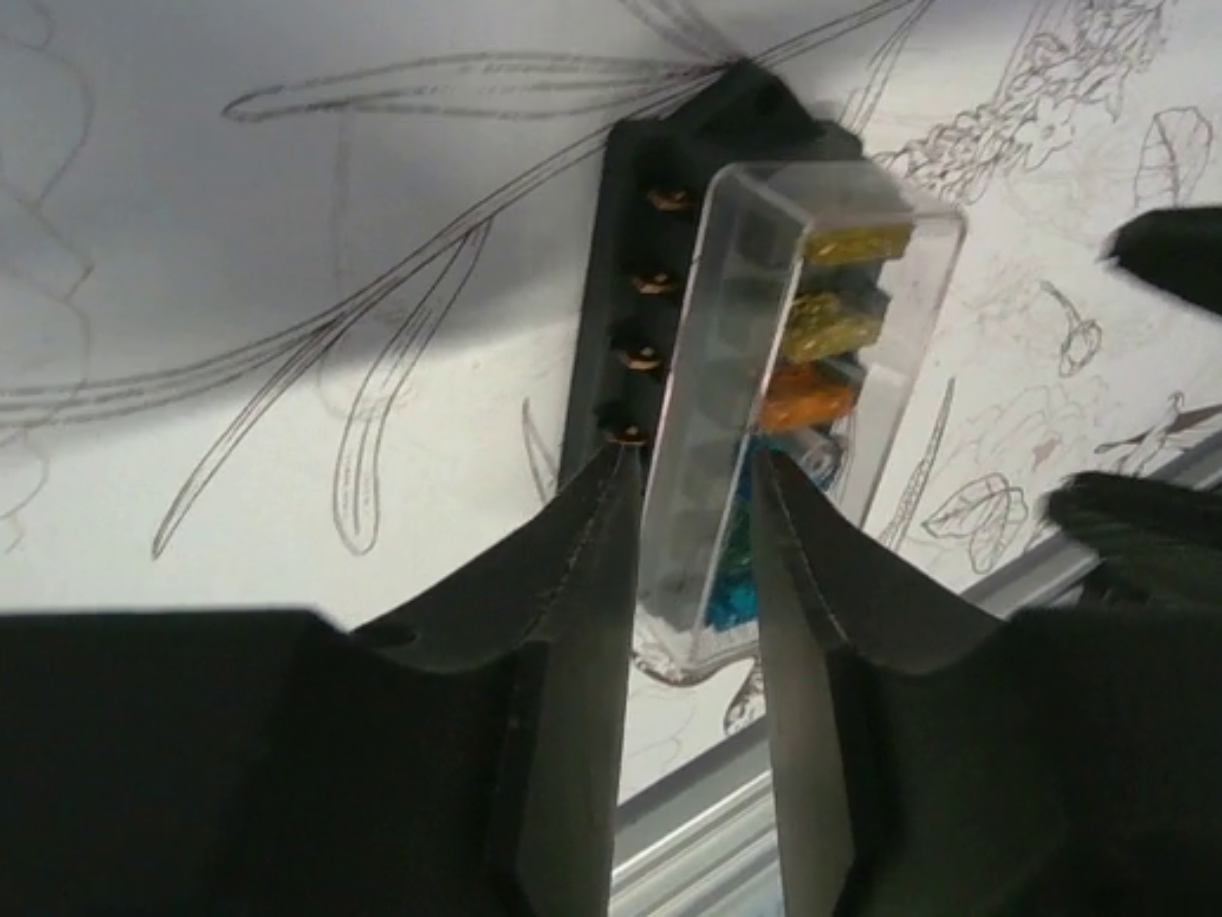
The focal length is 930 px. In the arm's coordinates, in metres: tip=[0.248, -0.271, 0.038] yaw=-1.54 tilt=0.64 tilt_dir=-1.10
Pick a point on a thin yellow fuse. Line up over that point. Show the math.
Thin yellow fuse: at (852, 244)
Where the gripper would land: (587, 383)
Offset right in the picture: about 0.035 m
Offset up in the picture: about 0.030 m
Picture right, in the arm's axes = (cos(yaw), sin(yaw)) = (cos(-1.54), sin(-1.54)) = (0.031, -1.000)
Picture up, in the arm's axes = (-sin(yaw), cos(yaw)) = (1.000, 0.031)
Move = offset right * picture right + offset up * picture up = 0.035 * (0.031, -1.000) + 0.030 * (1.000, 0.031) = (0.031, -0.034) m
Goal = tip + move = (0.248, -0.271) + (0.031, -0.034) = (0.279, -0.305) m
Distance to move = sqrt(0.031^2 + (-0.034)^2) = 0.046 m
Lined up already (within 0.02 m)? 0.046 >= 0.02, so no
